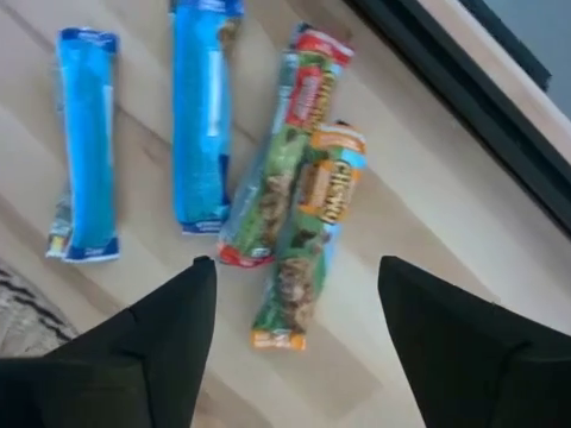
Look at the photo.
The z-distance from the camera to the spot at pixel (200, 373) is 9.0 cm.
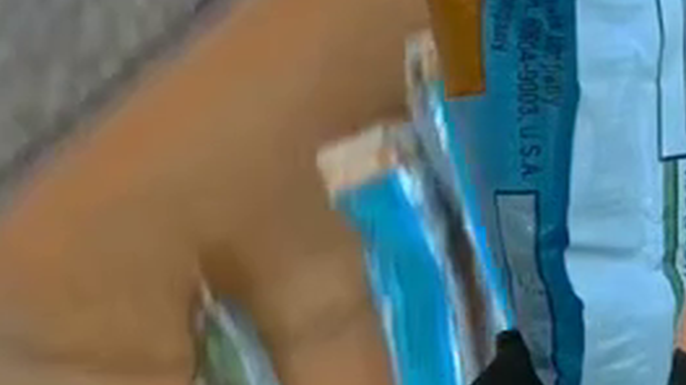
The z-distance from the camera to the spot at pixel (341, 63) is 31.6 cm.
